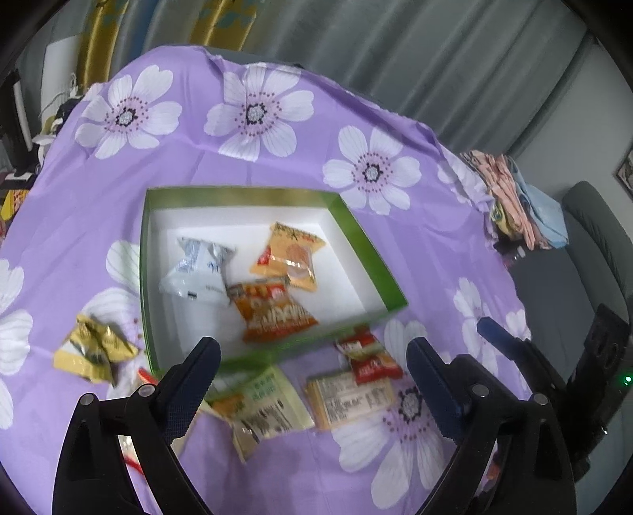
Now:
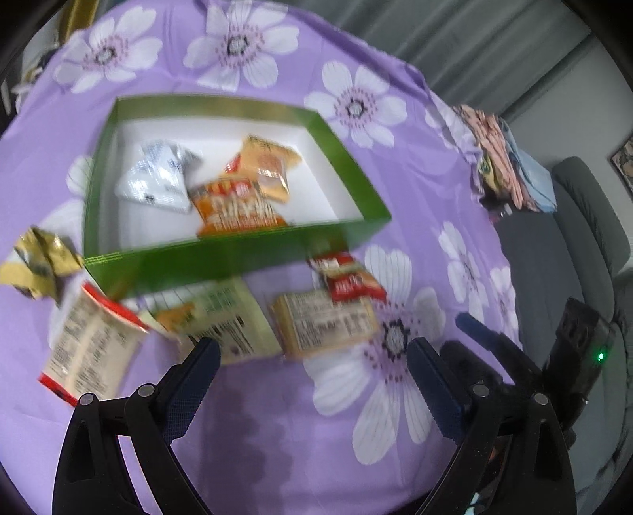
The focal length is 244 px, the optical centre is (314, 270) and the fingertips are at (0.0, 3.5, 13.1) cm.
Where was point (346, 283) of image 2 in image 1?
[368, 367]
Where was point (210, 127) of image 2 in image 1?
[238, 214]
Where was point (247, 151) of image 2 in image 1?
[275, 241]
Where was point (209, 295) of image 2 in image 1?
[254, 384]
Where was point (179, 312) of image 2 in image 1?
[232, 402]
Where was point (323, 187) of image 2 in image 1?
[346, 268]
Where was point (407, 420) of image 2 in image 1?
[419, 470]
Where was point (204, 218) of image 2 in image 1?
[246, 321]
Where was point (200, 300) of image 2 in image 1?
[247, 389]
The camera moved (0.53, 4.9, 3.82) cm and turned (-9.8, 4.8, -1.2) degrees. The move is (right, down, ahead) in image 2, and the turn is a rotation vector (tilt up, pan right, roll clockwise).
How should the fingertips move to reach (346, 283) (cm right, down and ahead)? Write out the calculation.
Same point in image 1: (368, 367)
Lens distortion: too large to triangulate
Depth ≈ 21.7 cm
Right of the camera = (x − centre x) × depth / focal length = (346 − 314) × 21.7 / 244 = 2.8 cm
Down from the camera = (y − centre y) × depth / focal length = (283 − 270) × 21.7 / 244 = 1.2 cm
Offset = (right, down, depth) − fingertips = (2.8, 1.2, 21.7) − (0.0, 3.5, 13.1) = (2.8, -2.3, 8.6) cm
If I closed now, would that point be between the fingertips? no
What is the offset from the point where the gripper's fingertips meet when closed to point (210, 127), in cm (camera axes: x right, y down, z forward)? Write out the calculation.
Same point in image 1: (238, 214)
Lens distortion: too large to triangulate
Depth ≈ 24.2 cm
Right of the camera ≈ -12.8 cm
Down from the camera ≈ -17.5 cm
Offset = (right, down, depth) − fingertips = (-12.8, -17.5, 24.2) − (0.0, 3.5, 13.1) = (-12.8, -21.0, 11.1) cm
If I closed now, would that point be between the fingertips? no
